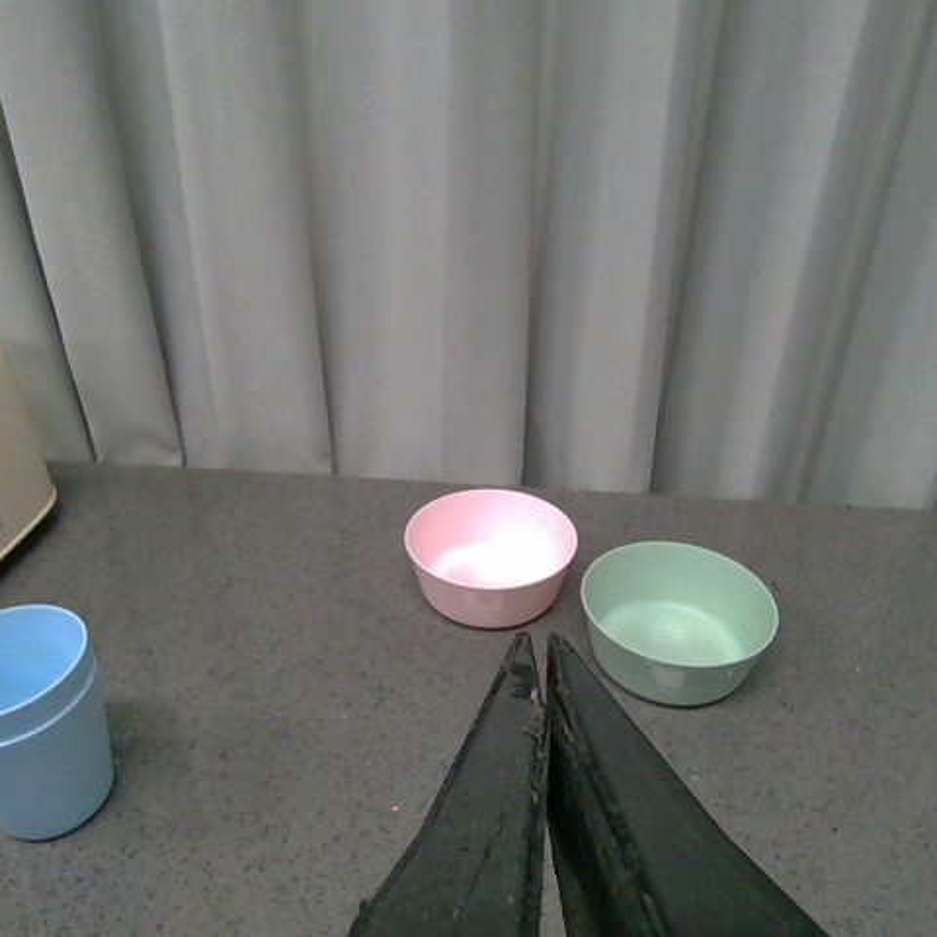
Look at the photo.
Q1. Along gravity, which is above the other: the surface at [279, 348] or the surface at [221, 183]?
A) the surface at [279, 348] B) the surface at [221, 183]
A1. B) the surface at [221, 183]

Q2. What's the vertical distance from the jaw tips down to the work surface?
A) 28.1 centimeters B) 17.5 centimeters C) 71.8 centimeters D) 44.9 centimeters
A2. A) 28.1 centimeters

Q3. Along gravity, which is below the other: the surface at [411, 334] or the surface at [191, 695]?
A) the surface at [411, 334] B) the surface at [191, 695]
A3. B) the surface at [191, 695]

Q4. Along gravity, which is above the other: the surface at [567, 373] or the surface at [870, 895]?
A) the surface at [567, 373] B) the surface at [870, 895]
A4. A) the surface at [567, 373]

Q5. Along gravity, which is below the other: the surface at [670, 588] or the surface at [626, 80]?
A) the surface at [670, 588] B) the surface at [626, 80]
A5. A) the surface at [670, 588]

